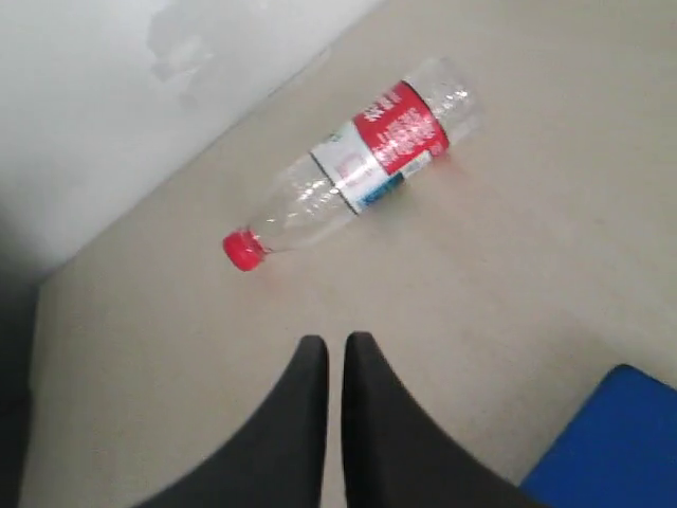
What is the distance between the camera and the surface at (x=218, y=133)?
0.658m.
Distance of the surface at (x=49, y=85) from camera < 0.4m? Return a boolean.
False
Which one is closer to the lens, the surface at (x=270, y=473) or the surface at (x=51, y=167), in this image?
The surface at (x=270, y=473).
